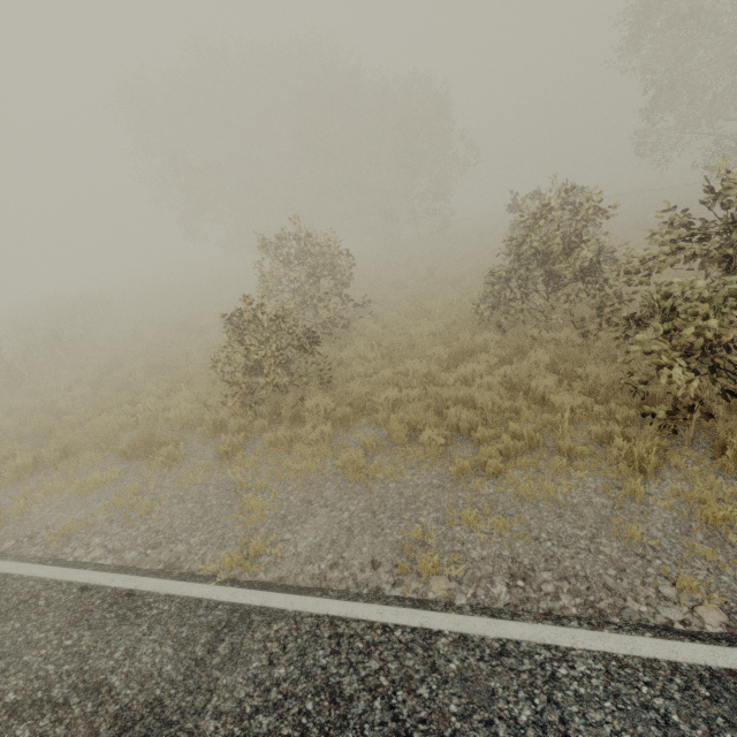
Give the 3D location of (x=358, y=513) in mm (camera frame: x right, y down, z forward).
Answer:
(-133, 1969, 5020)

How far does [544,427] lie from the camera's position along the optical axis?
20.0 ft

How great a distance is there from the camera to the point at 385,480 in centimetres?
552

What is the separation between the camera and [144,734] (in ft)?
9.66

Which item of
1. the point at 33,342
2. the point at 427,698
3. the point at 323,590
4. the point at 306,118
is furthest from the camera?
the point at 306,118

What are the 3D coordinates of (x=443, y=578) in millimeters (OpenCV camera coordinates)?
(806, 2247, 3939)

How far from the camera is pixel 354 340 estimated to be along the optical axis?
11078 mm

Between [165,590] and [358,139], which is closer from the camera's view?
[165,590]

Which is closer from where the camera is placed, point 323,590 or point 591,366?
point 323,590

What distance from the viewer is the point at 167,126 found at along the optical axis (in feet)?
102

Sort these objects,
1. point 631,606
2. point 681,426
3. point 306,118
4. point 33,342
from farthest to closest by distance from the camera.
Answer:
point 306,118 → point 33,342 → point 681,426 → point 631,606

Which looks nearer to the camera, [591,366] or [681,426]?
[681,426]

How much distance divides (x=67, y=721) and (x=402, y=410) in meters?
5.42

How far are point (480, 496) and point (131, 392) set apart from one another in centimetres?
942

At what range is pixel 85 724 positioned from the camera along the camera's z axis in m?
3.07

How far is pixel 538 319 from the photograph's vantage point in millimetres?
9852

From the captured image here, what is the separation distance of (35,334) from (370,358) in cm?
1537

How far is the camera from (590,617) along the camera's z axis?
11.0 feet

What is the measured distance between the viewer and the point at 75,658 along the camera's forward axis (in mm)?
3621

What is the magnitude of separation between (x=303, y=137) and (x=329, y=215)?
27.8 ft
